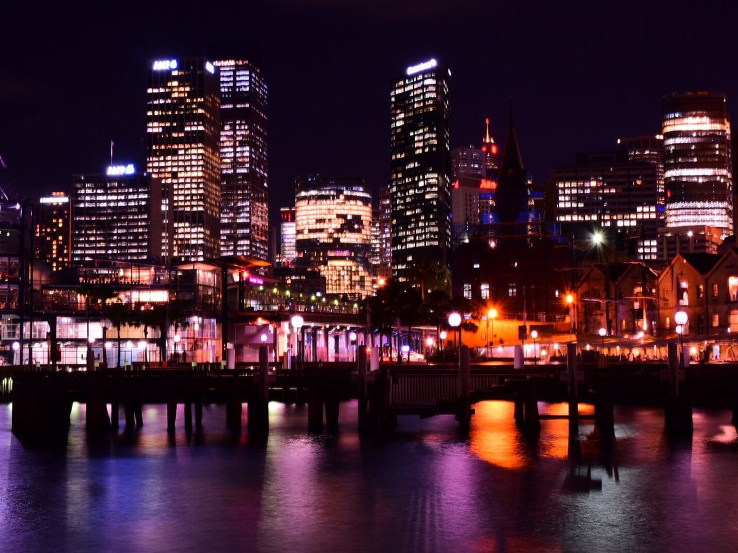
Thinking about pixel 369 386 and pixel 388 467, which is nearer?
pixel 388 467

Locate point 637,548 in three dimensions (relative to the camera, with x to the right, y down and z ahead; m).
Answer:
(8.17, 8.27, 29.55)

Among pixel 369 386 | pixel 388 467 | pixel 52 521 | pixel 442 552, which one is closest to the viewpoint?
pixel 442 552

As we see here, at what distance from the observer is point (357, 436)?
188 ft

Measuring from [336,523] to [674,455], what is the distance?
73.5ft

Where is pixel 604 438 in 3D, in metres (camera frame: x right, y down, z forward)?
(12.49, 8.61, 51.51)

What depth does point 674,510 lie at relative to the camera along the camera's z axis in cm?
3543

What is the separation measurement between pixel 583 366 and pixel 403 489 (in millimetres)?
16384

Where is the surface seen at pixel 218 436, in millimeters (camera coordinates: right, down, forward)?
(-9179, 9777, 58969)

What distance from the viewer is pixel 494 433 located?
60.5 meters

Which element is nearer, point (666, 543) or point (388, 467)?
point (666, 543)

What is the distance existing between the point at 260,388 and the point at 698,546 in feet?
97.9

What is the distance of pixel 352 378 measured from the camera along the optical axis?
5621 cm

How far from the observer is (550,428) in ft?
206

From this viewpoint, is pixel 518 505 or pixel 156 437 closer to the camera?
pixel 518 505

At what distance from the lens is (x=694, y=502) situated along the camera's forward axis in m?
37.0

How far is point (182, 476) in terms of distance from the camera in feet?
144

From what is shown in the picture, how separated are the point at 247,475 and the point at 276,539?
13.1 meters

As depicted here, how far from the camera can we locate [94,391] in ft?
187

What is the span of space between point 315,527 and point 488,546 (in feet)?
20.7

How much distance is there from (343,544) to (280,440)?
26.8 metres

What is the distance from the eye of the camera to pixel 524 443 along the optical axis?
54.3 metres

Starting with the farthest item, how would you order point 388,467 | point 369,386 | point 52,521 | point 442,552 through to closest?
point 369,386 > point 388,467 > point 52,521 > point 442,552
